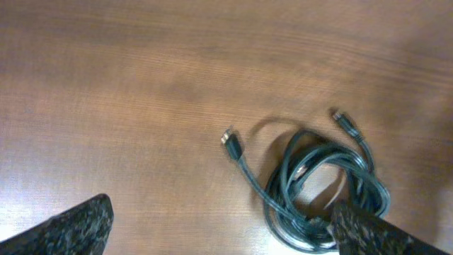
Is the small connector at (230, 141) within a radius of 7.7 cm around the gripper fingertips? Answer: no
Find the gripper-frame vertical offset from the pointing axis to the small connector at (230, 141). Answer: down by 5.0 cm
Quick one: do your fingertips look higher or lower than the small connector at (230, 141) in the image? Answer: lower
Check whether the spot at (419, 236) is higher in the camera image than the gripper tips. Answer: no
